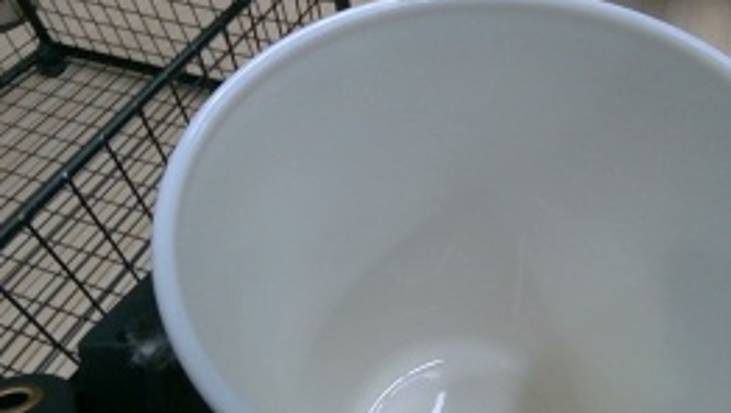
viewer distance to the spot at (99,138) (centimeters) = 15.2
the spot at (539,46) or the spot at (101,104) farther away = spot at (101,104)
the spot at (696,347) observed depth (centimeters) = 7.5
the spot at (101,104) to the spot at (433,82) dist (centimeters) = 29.4
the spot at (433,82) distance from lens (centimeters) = 8.5
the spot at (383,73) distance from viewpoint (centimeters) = 8.3
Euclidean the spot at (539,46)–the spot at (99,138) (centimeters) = 11.3
